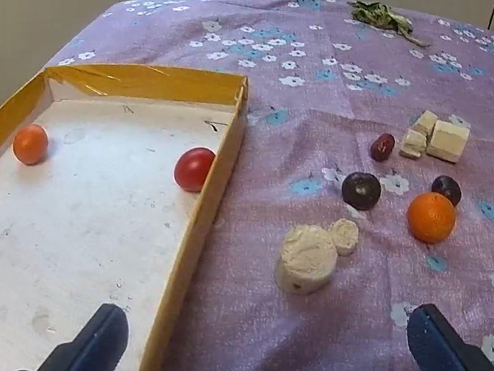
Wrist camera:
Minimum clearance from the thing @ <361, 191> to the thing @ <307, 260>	4.7 centimetres
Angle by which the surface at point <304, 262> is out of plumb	84 degrees
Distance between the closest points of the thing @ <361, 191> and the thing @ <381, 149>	3.8 centimetres
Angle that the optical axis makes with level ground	46 degrees
